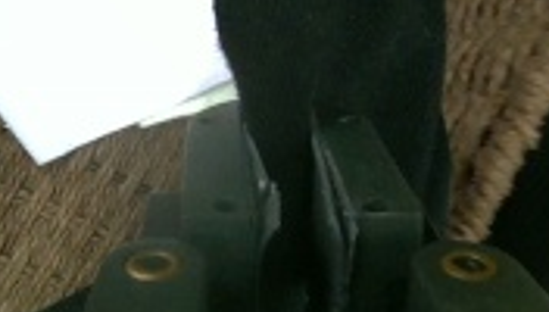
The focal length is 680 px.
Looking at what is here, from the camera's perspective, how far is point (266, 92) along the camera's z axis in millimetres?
106

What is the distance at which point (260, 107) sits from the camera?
105 mm

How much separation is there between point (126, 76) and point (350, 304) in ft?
0.607

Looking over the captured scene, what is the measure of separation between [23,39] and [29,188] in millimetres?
59

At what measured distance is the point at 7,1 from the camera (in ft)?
0.772

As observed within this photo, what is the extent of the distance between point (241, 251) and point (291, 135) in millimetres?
30

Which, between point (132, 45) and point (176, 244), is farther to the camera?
point (132, 45)

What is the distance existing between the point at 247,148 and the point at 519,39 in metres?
0.119

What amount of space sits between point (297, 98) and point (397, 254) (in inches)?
1.43

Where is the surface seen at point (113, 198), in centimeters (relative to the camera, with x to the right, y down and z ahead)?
(-6.3, 1.6, 26.3)

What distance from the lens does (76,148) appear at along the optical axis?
0.258 m

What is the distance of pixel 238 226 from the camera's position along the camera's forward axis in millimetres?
81

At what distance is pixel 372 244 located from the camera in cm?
8.1

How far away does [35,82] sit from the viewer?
0.800 ft

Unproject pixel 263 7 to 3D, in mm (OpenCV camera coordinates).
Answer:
(-2, -24, 107)

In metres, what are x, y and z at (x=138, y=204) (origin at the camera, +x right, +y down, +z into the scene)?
(-0.054, 0.019, 0.265)

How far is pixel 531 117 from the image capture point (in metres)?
0.168

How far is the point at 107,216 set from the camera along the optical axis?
10.36 inches

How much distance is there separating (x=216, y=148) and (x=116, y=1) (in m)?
0.161

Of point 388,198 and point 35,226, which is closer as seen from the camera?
point 388,198
